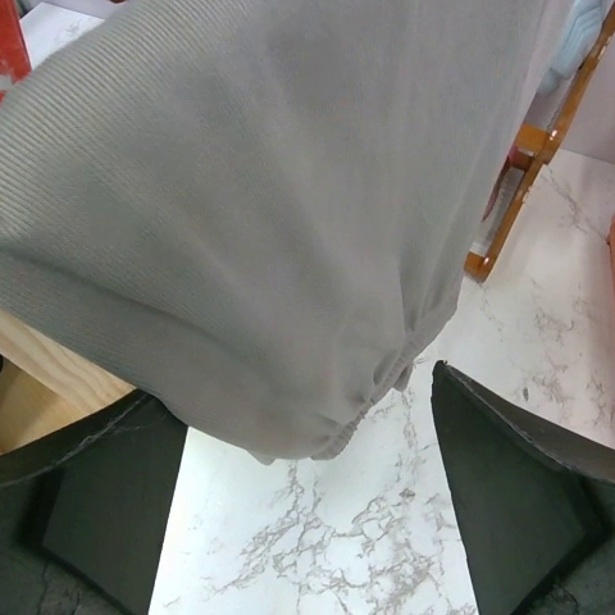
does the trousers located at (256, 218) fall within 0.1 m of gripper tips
yes
